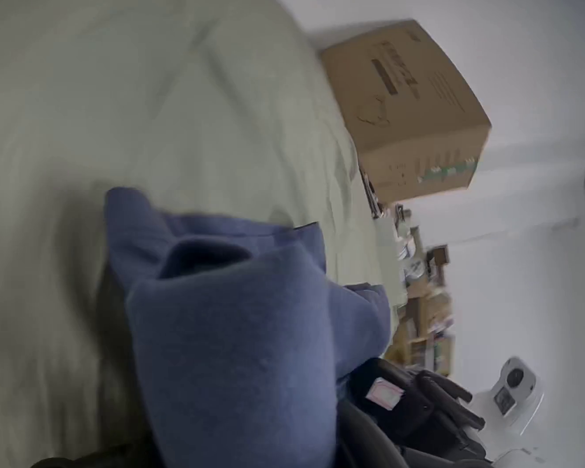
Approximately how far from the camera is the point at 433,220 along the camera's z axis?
2717 mm

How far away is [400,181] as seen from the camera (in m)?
0.962

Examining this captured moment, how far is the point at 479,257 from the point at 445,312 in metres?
0.876

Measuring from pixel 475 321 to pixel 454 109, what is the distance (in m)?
2.684

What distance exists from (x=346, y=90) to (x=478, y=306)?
2.801 metres

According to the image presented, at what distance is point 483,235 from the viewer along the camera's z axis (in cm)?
244.4

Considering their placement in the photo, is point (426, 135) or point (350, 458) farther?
point (426, 135)

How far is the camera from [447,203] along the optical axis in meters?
2.671

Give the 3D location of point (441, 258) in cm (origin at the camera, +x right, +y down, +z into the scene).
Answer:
(158.5, 19.8, 238.5)

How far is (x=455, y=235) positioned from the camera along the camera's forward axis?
2.597 meters

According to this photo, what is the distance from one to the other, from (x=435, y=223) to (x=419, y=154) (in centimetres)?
229.9

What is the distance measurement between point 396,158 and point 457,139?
0.226 m

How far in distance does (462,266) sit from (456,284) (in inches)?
9.14

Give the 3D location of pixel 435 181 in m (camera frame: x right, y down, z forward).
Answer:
(0.612, -0.244, 0.969)

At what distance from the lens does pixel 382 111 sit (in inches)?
31.34

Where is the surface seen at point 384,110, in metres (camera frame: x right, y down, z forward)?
(0.325, -0.441, 0.793)

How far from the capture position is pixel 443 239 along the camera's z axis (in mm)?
2645

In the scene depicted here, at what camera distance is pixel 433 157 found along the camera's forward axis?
79.5 centimetres

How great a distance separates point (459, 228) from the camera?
258.8 cm
